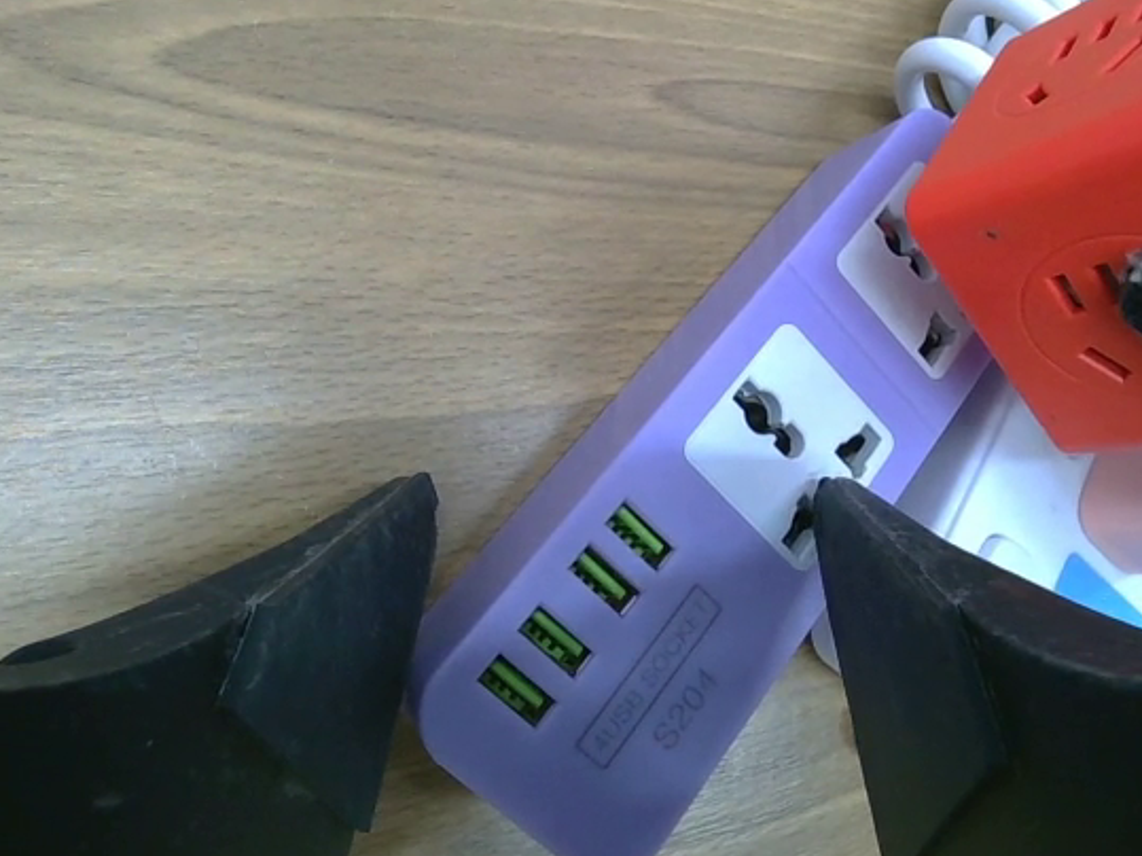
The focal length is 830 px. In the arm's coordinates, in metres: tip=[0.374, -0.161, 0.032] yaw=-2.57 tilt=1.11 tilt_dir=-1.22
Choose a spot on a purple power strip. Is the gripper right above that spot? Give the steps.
Purple power strip: at (674, 585)
Spot straight below the gripper: (626, 494)
Gap right in the image ≈ 0.004 m
Gap up in the image ≈ -0.016 m
Image right, in the arm's axes = (cos(yaw), sin(yaw)) = (cos(-2.57), sin(-2.57)) = (-0.841, -0.541)
Image up, in the arm's axes = (-sin(yaw), cos(yaw)) = (0.541, -0.841)
Move = gap right × image right + gap up × image up = 0.004 × (-0.841, -0.541) + (-0.016) × (0.541, -0.841) = (-0.012, 0.011) m
Target = tip + move = (0.374, -0.161) + (-0.012, 0.011) = (0.362, -0.150) m
Length of the move = √((-0.012)² + 0.011²) = 0.016 m
Lined up (within 0.02 m)? 0.016 < 0.02, so yes
